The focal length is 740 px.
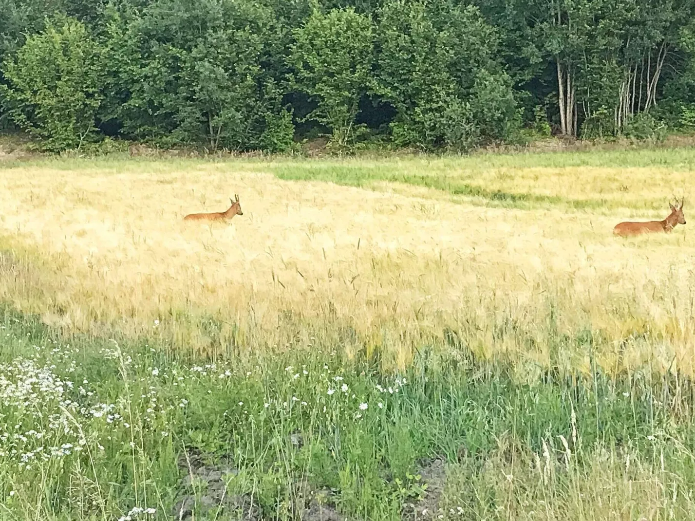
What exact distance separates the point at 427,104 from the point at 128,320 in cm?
4290

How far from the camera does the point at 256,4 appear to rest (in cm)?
5383

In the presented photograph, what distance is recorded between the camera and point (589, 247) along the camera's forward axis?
36.3 feet

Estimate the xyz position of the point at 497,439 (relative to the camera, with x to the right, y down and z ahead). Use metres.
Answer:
(0.84, 1.00, 4.14)

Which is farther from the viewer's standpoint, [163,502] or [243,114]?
[243,114]

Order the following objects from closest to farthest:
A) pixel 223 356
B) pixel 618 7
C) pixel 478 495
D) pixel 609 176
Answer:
pixel 478 495 < pixel 223 356 < pixel 609 176 < pixel 618 7

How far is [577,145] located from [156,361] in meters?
44.0

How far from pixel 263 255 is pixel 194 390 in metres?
5.52

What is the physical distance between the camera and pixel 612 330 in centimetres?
581

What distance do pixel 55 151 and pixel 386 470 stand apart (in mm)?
51966

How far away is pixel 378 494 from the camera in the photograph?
3.69 meters

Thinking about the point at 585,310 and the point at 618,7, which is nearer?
the point at 585,310

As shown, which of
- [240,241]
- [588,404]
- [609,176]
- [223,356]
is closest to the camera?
[588,404]

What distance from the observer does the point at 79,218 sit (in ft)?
51.1

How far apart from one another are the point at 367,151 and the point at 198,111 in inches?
461

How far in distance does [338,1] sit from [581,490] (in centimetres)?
5783

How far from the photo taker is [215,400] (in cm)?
470

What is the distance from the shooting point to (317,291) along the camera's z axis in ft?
24.8

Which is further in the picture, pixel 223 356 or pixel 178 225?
pixel 178 225

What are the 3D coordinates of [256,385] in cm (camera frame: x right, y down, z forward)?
(-61, 85, 497)

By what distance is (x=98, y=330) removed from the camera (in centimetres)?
691

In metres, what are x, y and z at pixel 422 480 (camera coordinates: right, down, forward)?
(0.39, 1.17, 3.92)

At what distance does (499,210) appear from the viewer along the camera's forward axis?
18342 millimetres
